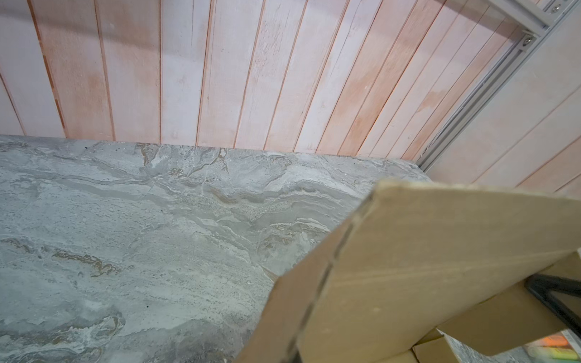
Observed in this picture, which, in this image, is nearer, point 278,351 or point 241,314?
point 278,351

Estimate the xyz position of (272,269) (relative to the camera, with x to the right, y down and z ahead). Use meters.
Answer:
(-0.027, 0.119, 0.339)

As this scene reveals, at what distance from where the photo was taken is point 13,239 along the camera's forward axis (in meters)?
0.24

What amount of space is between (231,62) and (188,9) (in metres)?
0.09

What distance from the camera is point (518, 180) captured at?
0.64 m

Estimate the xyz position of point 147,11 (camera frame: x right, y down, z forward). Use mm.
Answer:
(-193, -213, 329)

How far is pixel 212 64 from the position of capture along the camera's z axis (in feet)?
1.32

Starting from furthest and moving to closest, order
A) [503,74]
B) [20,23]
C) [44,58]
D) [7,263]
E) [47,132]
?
1. [503,74]
2. [47,132]
3. [44,58]
4. [20,23]
5. [7,263]

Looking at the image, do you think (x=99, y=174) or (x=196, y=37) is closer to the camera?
(x=99, y=174)

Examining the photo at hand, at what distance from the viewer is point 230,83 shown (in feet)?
1.42

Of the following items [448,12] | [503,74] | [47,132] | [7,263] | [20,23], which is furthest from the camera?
[503,74]

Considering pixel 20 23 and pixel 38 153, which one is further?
pixel 38 153

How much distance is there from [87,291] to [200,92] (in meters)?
0.32

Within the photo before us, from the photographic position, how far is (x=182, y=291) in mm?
271

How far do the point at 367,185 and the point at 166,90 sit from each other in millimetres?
462

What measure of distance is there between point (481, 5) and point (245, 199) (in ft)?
1.98

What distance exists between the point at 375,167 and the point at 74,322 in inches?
25.85

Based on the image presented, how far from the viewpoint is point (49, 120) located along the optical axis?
0.35 meters

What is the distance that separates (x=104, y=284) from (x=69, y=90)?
0.28 metres

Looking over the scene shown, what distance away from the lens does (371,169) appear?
0.66 meters

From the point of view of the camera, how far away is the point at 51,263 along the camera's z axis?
0.24m

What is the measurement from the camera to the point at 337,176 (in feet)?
1.88

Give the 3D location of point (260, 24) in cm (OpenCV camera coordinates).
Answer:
(-4.9, -23.0, 39.6)
